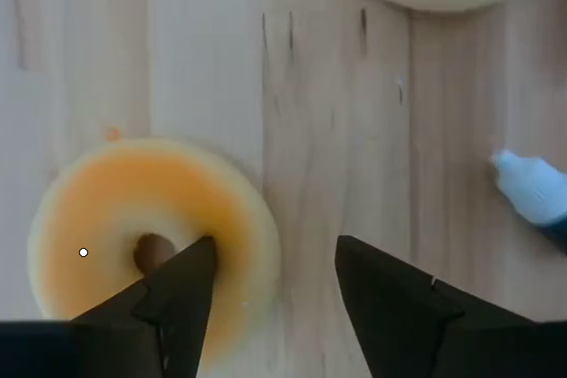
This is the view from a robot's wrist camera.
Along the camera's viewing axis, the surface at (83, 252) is 12.4 cm out.
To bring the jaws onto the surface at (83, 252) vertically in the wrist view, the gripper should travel 0.8 cm down.
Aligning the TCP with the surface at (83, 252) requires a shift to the left.
